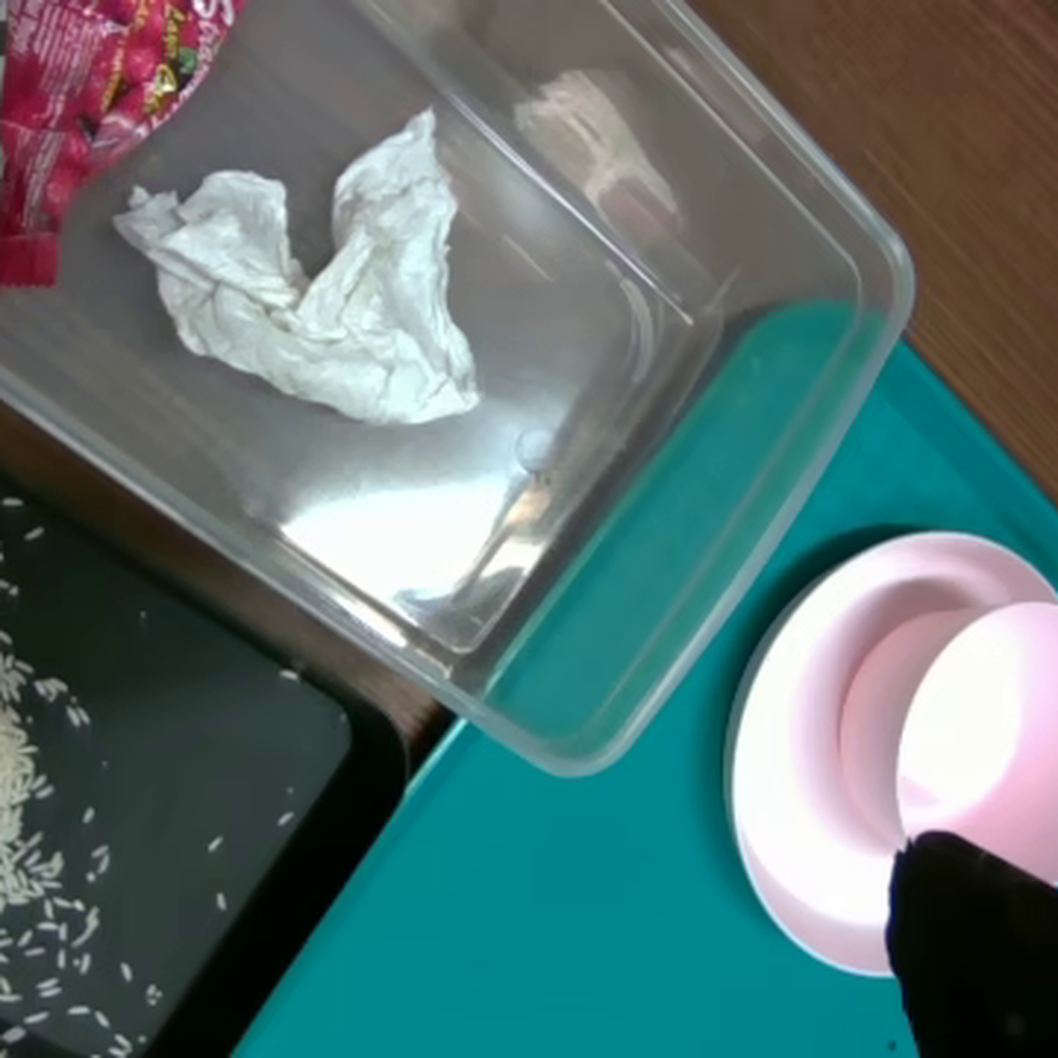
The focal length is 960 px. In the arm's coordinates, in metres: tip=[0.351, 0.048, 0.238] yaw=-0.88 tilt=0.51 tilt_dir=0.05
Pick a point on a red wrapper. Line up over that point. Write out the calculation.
Red wrapper: at (95, 69)
Going straight down, the gripper lands at: (216, 592)
Error right in the image: about -0.036 m
Error up in the image: about 0.158 m
Image right, in the arm's axes = (cos(yaw), sin(yaw)) = (cos(-0.88), sin(-0.88)) = (0.637, -0.771)
Image up, in the arm's axes = (-sin(yaw), cos(yaw)) = (0.771, 0.637)
Move = error right * image right + error up * image up = -0.036 * (0.637, -0.771) + 0.158 * (0.771, 0.637) = (0.099, 0.128) m
New position = tip + move = (0.351, 0.048) + (0.099, 0.128) = (0.450, 0.176) m
Distance to move = sqrt(0.099^2 + 0.128^2) = 0.162 m
Lined up before moving (within 0.02 m)? 0.162 >= 0.02, so no
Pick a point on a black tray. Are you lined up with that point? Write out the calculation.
Black tray: at (233, 753)
Going straight down, the gripper lands at: (216, 592)
Error right in the image: about 0.005 m
Error up in the image: about -0.056 m
Image right, in the arm's axes = (cos(yaw), sin(yaw)) = (cos(-0.88), sin(-0.88)) = (0.637, -0.771)
Image up, in the arm's axes = (-sin(yaw), cos(yaw)) = (0.771, 0.637)
Move = error right * image right + error up * image up = 0.005 * (0.637, -0.771) + (-0.056) * (0.771, 0.637) = (-0.040, -0.040) m
New position = tip + move = (0.351, 0.048) + (-0.040, -0.040) = (0.311, 0.008) m
Distance to move = sqrt((-0.040)^2 + (-0.040)^2) = 0.057 m
Lined up (within 0.02 m)? 0.057 >= 0.02, so no
